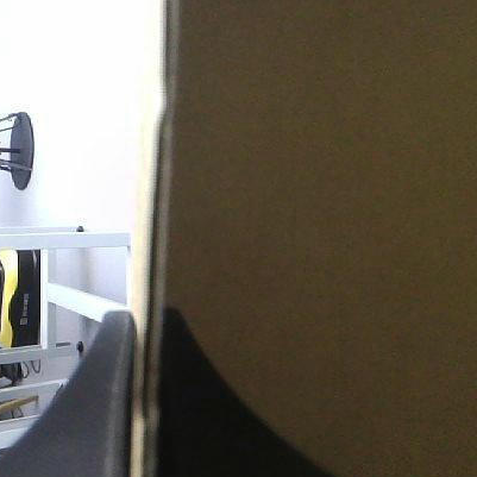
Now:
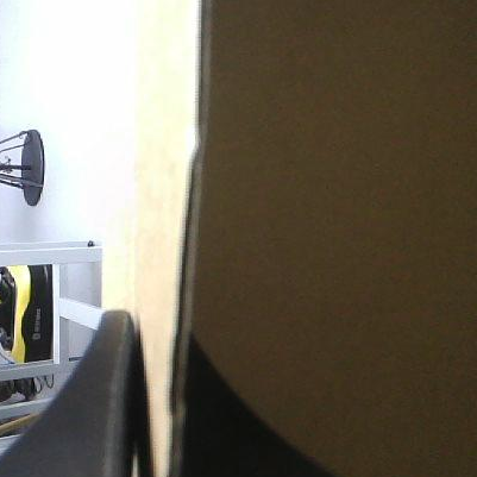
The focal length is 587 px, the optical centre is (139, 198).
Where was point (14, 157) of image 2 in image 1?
[3, 140]
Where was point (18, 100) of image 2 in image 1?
[8, 82]
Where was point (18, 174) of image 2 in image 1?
[7, 157]
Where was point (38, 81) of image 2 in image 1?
[29, 63]
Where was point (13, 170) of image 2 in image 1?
[2, 153]
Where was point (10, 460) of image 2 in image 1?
on the gripper
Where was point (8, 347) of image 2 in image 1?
out of view
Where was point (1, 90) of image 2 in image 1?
out of view
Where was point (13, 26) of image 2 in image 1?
[3, 6]
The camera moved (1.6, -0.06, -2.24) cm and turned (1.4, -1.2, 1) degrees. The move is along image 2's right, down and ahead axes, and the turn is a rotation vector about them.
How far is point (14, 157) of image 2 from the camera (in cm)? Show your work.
Match in image 1: (3, 140)
Lens distortion: small
Without the rotation = (3, 140) rotated by (-1.4, 1.2, -1) degrees = (15, 157)
Parallax in x = 15 - 14 = 1 px, too small to triangulate
Depth ≈ 382.4 cm
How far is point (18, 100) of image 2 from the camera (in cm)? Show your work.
Match in image 1: (8, 82)
Lens distortion: small
Without the rotation = (8, 82) rotated by (-1.4, 1.2, -1) degrees = (20, 99)
Parallax in x = 20 - 18 = 2 px, too small to triangulate
Depth ≈ 374.5 cm
